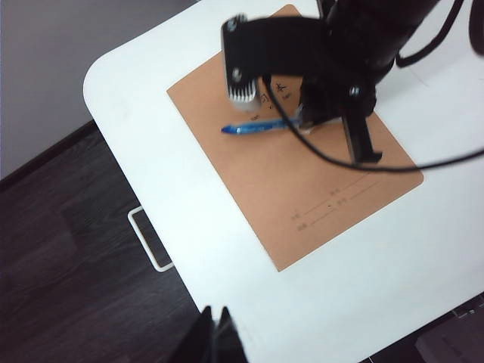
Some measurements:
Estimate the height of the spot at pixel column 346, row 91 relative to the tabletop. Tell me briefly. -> It's 0.128 m up.
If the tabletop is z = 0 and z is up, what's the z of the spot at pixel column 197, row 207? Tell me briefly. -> Its height is 0.000 m.
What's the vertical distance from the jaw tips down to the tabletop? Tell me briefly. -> The drop is 0.284 m.
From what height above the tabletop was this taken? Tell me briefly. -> The camera is at 0.379 m.
